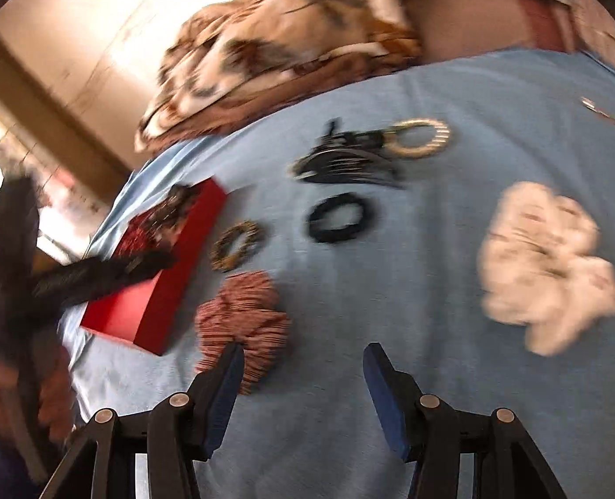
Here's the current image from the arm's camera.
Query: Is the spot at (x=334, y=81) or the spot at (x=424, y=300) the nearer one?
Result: spot at (x=424, y=300)
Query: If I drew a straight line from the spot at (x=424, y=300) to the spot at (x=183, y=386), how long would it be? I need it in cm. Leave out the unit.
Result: 20.1
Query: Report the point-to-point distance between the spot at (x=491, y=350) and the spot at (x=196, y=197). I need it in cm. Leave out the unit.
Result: 34.4
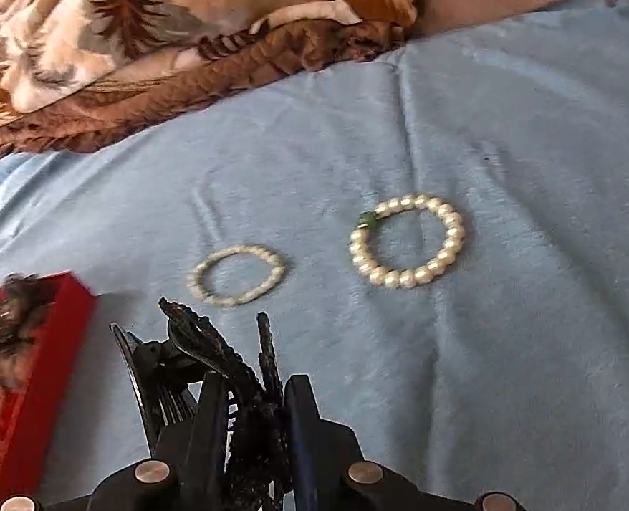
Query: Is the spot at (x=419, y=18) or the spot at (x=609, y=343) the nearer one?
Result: spot at (x=609, y=343)
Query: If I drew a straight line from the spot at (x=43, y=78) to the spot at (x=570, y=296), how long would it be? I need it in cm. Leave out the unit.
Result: 58.3
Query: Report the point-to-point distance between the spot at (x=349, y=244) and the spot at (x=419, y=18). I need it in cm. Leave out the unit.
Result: 29.8
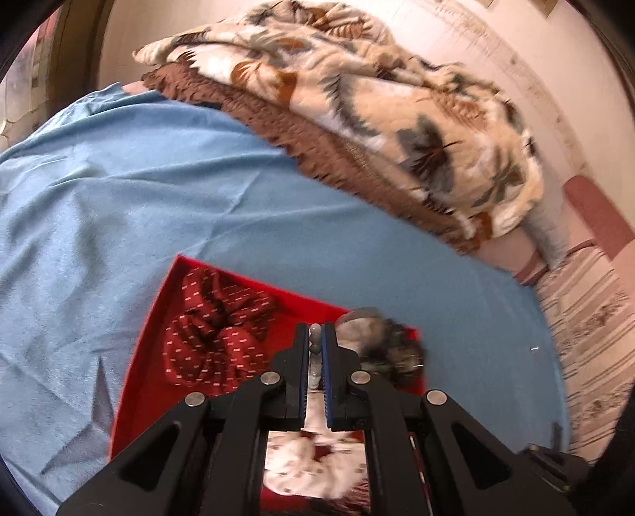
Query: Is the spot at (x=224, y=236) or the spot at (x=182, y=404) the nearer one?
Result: spot at (x=182, y=404)
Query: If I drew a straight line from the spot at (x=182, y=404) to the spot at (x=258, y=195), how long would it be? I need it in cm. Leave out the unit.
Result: 27.7
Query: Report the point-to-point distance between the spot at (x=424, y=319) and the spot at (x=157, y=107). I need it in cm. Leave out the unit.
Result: 52.1
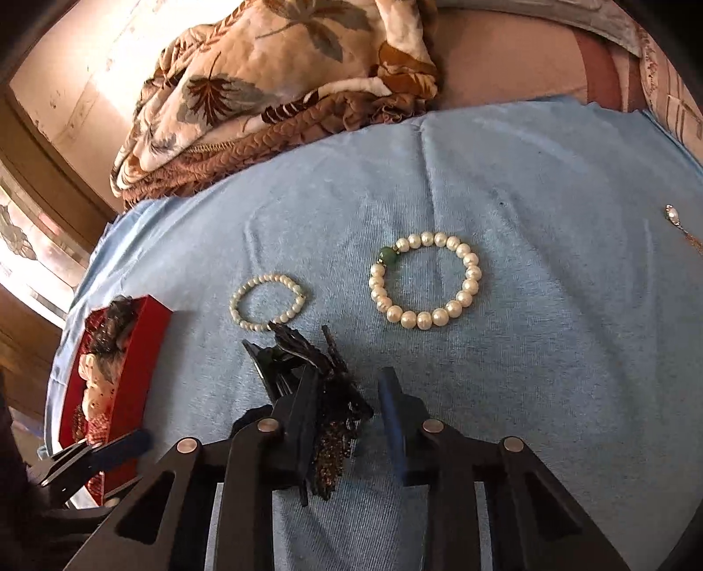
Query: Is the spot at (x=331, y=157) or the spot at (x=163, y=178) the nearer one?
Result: spot at (x=331, y=157)
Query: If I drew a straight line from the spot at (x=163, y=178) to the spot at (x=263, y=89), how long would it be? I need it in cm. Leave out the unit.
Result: 33.7
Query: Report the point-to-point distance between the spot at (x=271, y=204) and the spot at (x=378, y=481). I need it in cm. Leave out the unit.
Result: 27.1
